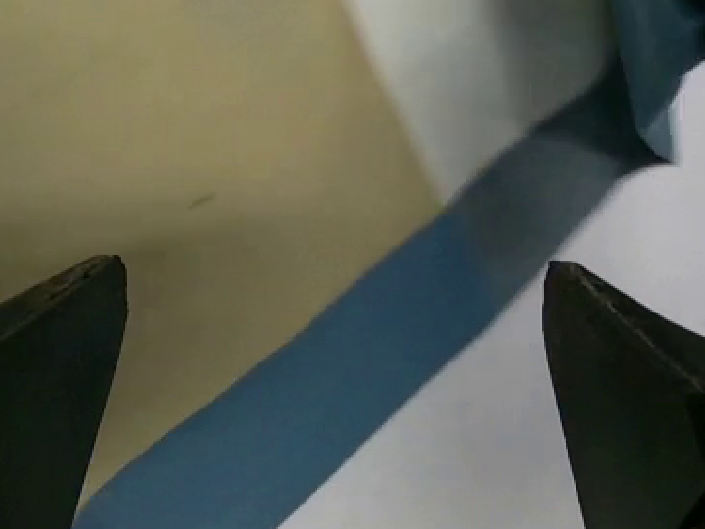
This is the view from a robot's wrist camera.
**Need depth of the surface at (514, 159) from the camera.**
About 326 millimetres from the camera.

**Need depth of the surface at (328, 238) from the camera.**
About 279 millimetres from the camera.

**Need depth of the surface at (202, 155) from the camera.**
About 238 millimetres from the camera.

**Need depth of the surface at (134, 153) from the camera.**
About 224 millimetres from the camera.

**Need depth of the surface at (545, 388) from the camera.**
About 396 millimetres from the camera.

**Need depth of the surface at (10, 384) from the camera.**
About 105 millimetres from the camera.

